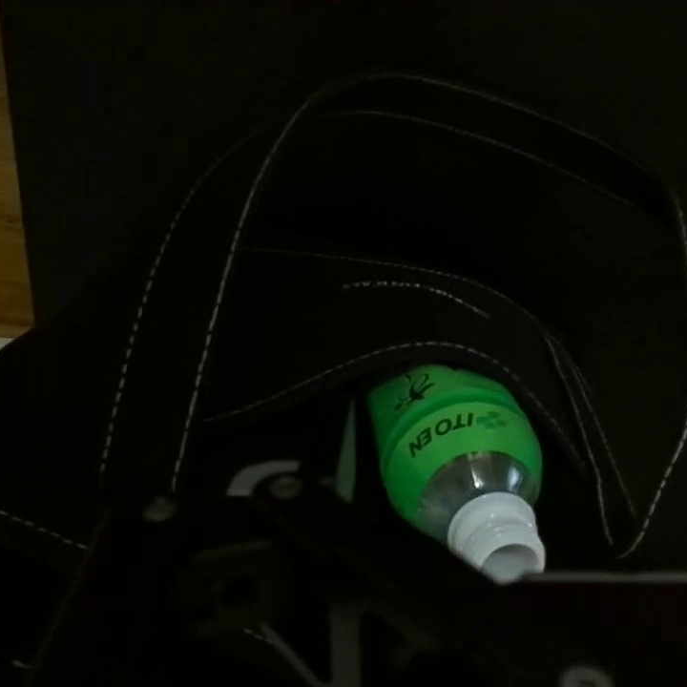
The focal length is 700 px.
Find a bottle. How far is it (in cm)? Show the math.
Position in the image: (459, 447)
Edges: (385, 491), (541, 457)
Apparent span = √((541 − 385)² + (491 − 457)²) = 160 px
Real span ≈ 6.0 cm
Distance from the camera = focal length × real span / apparent span = 700 × 6.0 / 160 = 26.2 cm
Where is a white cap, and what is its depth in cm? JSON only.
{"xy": [492, 530], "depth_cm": 22.7}
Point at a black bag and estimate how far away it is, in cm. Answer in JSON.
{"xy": [416, 230], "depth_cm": 49.3}
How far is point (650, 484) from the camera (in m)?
0.272
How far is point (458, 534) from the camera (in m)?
0.235
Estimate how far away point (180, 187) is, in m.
0.494
